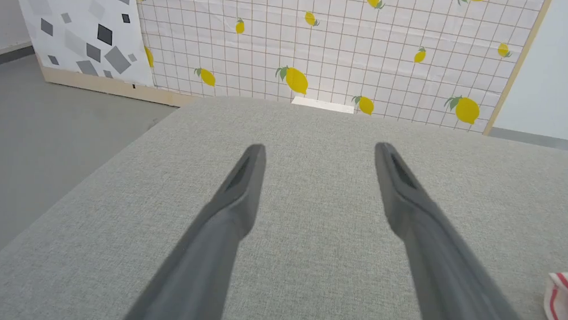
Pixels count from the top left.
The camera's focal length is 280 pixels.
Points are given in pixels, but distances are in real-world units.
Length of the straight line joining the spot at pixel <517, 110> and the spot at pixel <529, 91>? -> 8.2 centimetres
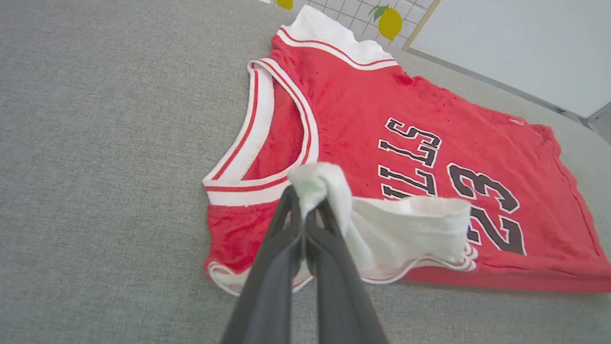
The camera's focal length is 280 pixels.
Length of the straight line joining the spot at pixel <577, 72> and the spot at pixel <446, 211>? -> 163.7 centimetres
